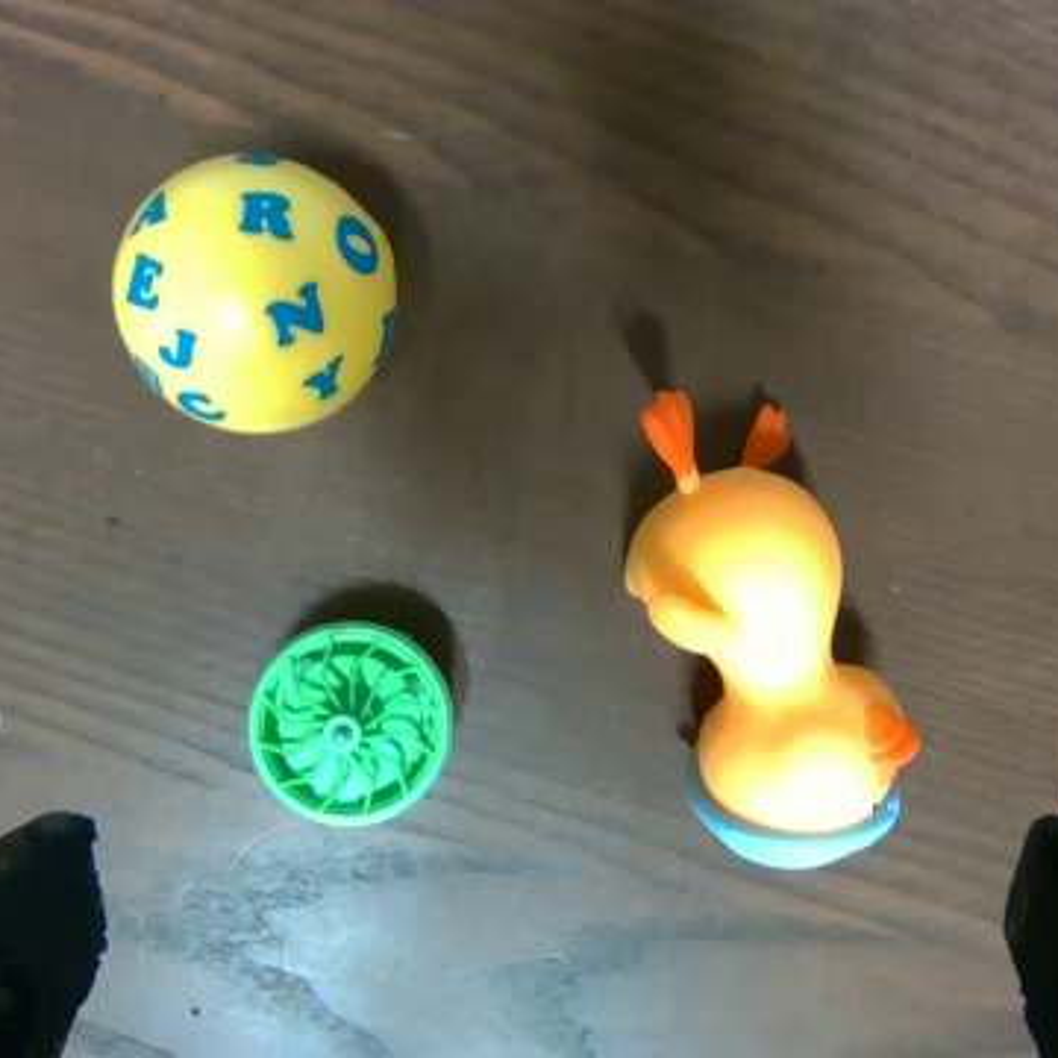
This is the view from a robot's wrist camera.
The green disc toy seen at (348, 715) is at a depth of 9.5 in.
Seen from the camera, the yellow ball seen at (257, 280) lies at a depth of 8.0 in.
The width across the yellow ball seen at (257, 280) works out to 2.5 in.
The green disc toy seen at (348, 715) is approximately 2.0 in in width.
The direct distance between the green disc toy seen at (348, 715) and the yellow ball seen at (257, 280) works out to 4.2 in.
